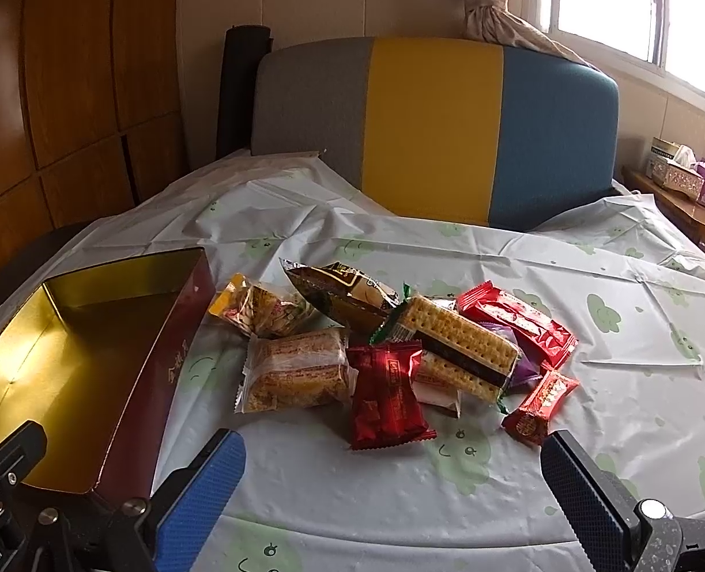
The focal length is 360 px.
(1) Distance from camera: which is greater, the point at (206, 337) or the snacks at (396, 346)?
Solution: the point at (206, 337)
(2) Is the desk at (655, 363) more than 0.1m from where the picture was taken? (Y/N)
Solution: Y
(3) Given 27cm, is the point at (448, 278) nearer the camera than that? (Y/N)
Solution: N
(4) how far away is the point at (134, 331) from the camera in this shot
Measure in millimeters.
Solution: about 322mm
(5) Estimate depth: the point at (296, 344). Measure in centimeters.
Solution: about 26.3cm
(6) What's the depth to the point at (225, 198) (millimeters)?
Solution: about 563mm
